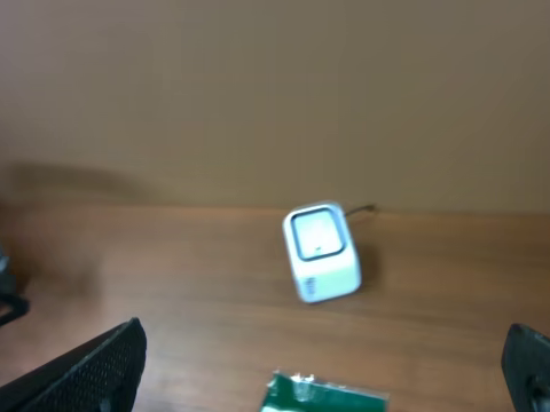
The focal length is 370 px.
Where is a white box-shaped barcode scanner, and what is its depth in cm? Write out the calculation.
Pixel: (321, 250)
Endpoints: (309, 204), (333, 298)
Apparent size = √((333 - 309)² + (298 - 204)²) = 97 px
Actual size ≈ 14.3 cm
Depth = focal length × actual size / apparent size = 370 × 14.3 / 97 = 54.5 cm
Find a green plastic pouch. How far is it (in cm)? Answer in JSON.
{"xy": [298, 394], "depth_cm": 43.6}
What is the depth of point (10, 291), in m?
0.633
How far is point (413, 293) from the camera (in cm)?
53.1
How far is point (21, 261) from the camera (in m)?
0.707
